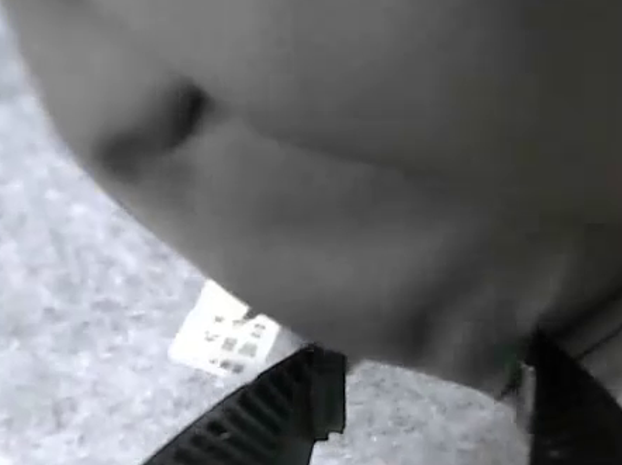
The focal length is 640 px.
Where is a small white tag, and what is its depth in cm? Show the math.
Position in the image: (224, 332)
Edge pixels: (187, 317), (265, 359)
Size in pixels = √((265 − 187)² + (359 − 317)²) = 89 px
True size ≈ 1.7 cm
Depth = focal length × true size / size in pixels = 640 × 1.7 / 89 = 12.2 cm
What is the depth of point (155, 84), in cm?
9.0
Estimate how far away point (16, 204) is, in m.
0.100
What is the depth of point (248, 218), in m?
0.104
